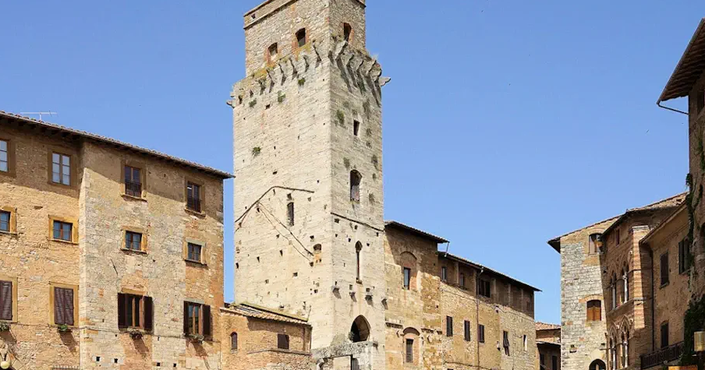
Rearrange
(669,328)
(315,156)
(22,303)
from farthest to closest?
(315,156)
(669,328)
(22,303)

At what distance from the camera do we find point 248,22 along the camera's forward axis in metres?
53.7

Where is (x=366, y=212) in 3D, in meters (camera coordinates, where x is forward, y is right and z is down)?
(48.97, 0.69, 1.38)

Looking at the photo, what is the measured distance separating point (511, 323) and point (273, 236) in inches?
886

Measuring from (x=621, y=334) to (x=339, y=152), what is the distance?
15.9 metres

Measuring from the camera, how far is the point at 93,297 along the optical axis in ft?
114

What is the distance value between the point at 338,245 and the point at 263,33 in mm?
13483

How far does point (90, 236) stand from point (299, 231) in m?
13.7

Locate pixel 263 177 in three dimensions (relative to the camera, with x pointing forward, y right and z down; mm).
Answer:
(49591, -4553, -362)

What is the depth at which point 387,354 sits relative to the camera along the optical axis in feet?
162

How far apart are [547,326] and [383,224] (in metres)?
27.6

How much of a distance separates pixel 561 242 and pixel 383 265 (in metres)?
10.6

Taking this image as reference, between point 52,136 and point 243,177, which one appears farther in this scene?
point 243,177

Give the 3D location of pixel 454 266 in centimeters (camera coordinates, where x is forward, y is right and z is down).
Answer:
(5709, 598, 477)

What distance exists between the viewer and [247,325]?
1557 inches

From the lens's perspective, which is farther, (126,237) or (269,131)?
(269,131)

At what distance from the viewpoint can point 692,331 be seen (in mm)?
33938

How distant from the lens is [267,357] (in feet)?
130

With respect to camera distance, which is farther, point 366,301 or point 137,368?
point 366,301

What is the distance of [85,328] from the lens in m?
34.4

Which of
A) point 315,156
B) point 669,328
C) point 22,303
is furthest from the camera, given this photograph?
point 315,156

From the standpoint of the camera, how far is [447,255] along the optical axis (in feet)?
183

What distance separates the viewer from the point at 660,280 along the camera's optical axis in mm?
40645
